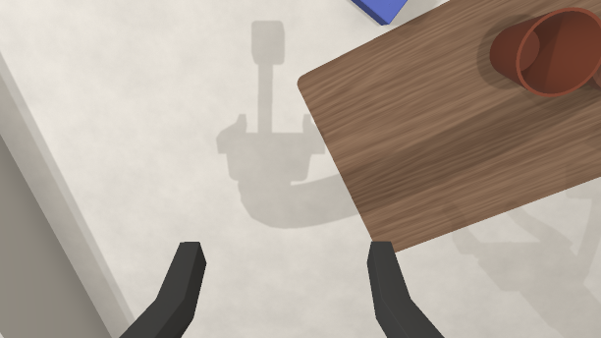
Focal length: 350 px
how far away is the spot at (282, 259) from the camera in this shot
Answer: approx. 50.6 centimetres
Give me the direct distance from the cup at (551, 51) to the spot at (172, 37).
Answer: approx. 41.8 centimetres
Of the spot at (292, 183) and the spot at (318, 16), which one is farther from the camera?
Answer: the spot at (292, 183)
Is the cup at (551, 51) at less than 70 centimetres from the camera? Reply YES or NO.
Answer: YES
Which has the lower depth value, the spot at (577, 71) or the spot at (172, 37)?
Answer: the spot at (577, 71)
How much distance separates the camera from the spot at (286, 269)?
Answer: approx. 51.2 centimetres
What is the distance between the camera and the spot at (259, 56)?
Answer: approx. 40.5 centimetres
